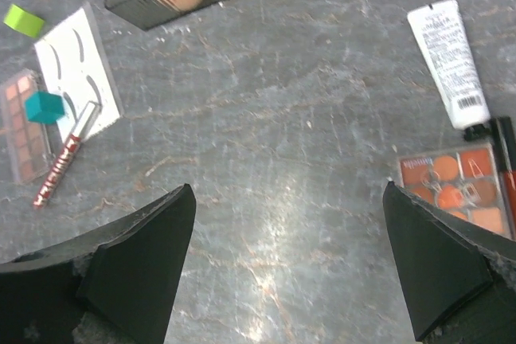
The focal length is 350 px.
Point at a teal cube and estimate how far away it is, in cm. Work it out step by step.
Location: (44, 105)
Edges: (44, 91), (44, 123)
Size in pixels = 123 − 91 = 32 px
True size ≈ 3.5 cm
Distance from the camera = focal length × true size / size in pixels = 350 × 3.5 / 32 = 38.3 cm
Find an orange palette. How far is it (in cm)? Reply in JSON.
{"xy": [449, 177], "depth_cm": 25.0}
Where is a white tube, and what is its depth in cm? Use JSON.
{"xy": [435, 21], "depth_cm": 26.7}
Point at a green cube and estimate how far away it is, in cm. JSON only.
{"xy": [20, 21], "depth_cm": 39.5}
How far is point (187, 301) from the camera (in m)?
0.306
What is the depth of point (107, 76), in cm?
37.1
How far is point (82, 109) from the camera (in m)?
0.374
